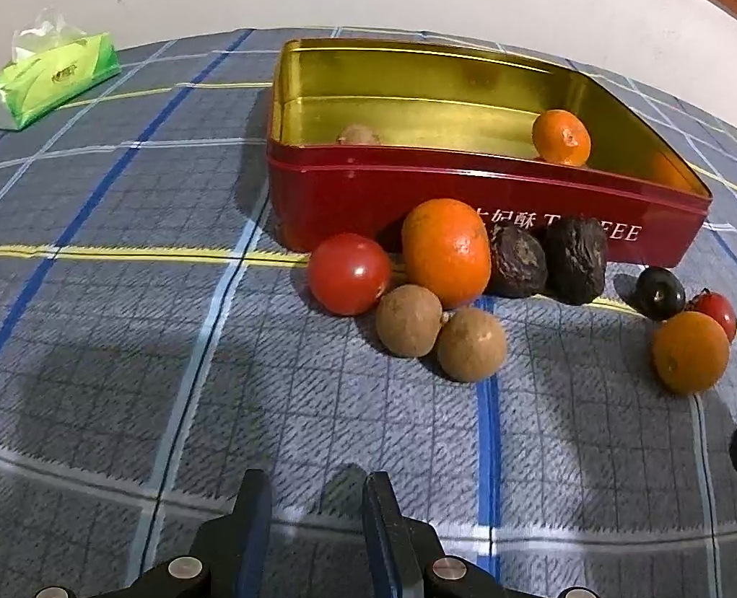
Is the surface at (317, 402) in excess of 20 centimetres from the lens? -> no
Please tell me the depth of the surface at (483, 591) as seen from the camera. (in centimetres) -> 6.5 centimetres
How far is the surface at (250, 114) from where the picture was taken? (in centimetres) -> 29.4 centimetres
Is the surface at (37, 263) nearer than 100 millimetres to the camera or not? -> no
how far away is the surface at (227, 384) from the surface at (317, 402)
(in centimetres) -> 3.3 centimetres
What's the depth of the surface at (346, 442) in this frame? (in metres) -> 0.135 metres
